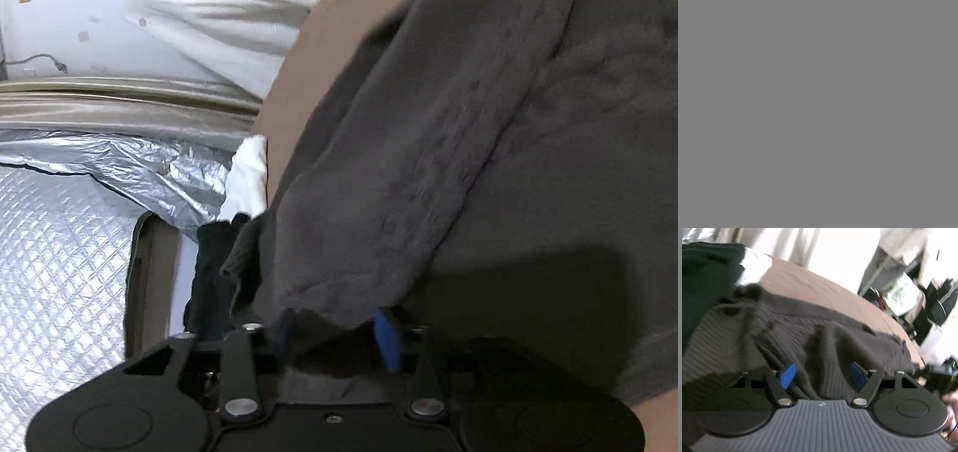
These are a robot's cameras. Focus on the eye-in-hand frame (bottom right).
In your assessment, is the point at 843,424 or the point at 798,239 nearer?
the point at 843,424

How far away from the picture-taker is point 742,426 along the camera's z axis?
0.04m

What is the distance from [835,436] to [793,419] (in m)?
0.02

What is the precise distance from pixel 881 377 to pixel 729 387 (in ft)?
0.37

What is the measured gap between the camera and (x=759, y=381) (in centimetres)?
8.5

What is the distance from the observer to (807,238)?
564 mm

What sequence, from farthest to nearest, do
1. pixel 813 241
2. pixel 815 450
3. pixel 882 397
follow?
1. pixel 813 241
2. pixel 882 397
3. pixel 815 450

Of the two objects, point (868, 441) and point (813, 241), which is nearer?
point (868, 441)

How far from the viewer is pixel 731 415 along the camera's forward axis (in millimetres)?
46

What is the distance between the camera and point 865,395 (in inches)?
2.72

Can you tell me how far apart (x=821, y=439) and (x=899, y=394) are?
5.3 cm

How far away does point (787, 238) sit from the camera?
1.877 ft

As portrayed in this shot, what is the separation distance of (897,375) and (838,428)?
0.214 ft

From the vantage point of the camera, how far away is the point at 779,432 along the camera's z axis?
0.145ft

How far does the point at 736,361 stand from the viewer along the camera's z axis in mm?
147

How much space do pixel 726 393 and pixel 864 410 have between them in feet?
0.27

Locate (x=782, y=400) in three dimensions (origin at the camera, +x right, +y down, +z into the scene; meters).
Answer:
(-0.022, 0.034, 0.066)

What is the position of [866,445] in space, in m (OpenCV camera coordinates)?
(0.019, 0.042, 0.037)

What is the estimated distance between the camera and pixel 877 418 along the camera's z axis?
1.94 inches

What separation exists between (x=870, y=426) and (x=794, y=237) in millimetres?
858

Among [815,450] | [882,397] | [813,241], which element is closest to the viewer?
[815,450]

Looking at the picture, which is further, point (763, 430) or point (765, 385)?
point (765, 385)

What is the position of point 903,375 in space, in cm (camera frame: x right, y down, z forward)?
(6.5, 2.7, 8.5)
